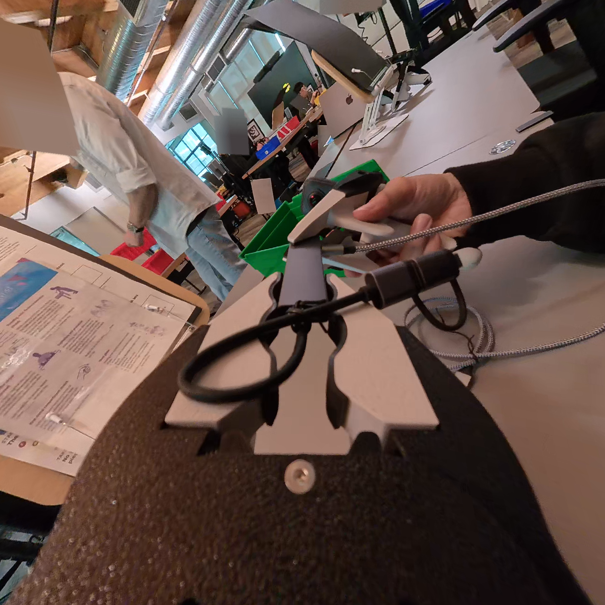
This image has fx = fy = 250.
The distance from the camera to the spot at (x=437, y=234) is 21 centimeters.
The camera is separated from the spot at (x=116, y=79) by 354 centimeters.
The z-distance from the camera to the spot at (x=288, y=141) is 297 centimeters.
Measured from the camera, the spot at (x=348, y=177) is 21 centimeters away.
